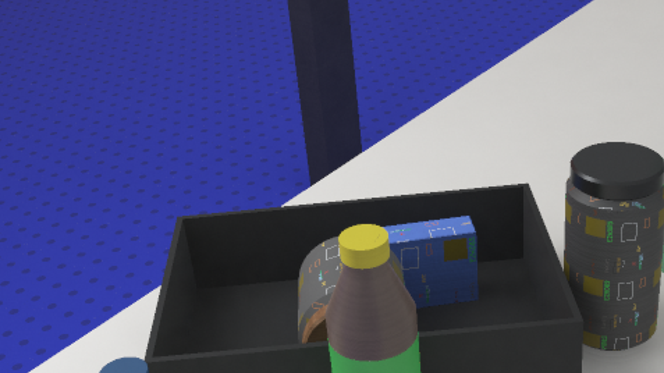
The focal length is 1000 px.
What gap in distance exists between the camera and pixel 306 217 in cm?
84.9

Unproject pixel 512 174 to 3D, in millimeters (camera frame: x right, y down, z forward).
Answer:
(185, -12, 1015)

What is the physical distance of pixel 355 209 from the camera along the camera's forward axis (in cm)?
84.6

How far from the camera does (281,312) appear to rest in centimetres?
83.6

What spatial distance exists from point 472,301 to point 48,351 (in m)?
1.281

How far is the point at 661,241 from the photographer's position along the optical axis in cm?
71.7

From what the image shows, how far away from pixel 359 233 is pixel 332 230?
258 millimetres

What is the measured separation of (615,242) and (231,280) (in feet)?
1.123

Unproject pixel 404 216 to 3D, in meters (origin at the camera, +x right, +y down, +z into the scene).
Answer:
(0.062, 0.026, 0.850)

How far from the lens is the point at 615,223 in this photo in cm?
69.2

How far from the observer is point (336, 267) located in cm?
73.7

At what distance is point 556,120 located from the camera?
1.117m

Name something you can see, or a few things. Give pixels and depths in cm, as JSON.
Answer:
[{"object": "jar", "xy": [615, 241], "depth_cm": 69.9}, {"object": "box", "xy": [437, 259], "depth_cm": 80.0}, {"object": "bottle", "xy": [375, 363], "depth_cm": 60.3}]

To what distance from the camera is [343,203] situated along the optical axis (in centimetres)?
84.3
